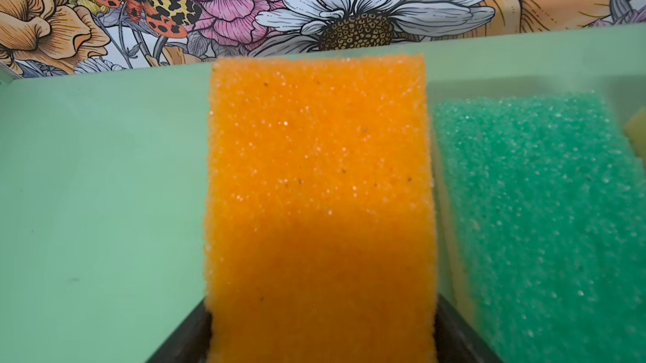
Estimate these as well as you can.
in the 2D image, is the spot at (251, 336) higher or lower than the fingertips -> lower
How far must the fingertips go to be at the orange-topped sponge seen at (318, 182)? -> 0.045 m
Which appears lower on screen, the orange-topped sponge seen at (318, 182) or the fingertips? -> the fingertips
